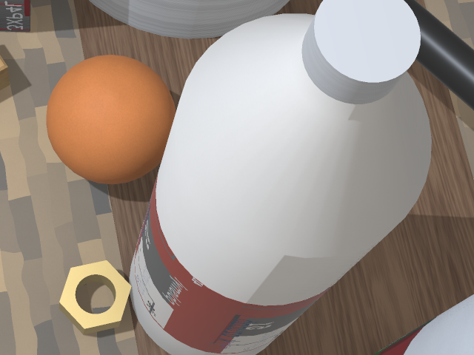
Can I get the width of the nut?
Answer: About 3.2 centimeters.
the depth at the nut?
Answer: About 58.0 centimeters.
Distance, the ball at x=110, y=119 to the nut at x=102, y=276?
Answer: About 8.4 centimeters.
